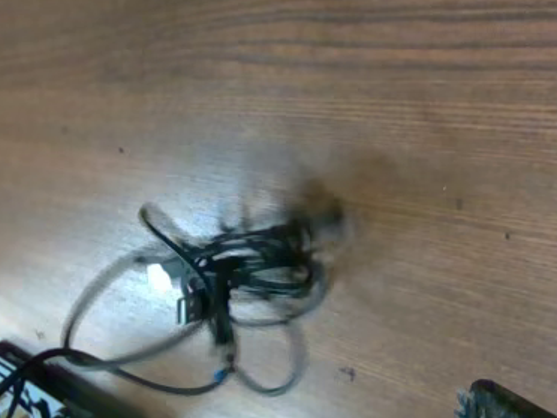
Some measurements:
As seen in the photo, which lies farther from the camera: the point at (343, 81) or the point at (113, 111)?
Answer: The point at (113, 111)
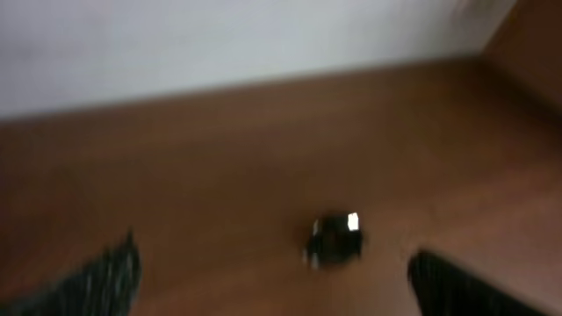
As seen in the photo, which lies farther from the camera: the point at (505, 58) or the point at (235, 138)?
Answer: The point at (505, 58)
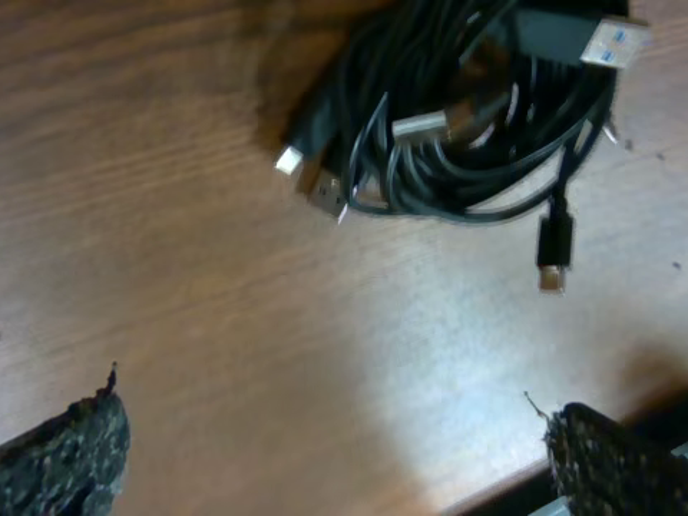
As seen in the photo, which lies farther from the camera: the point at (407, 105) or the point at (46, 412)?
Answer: The point at (46, 412)
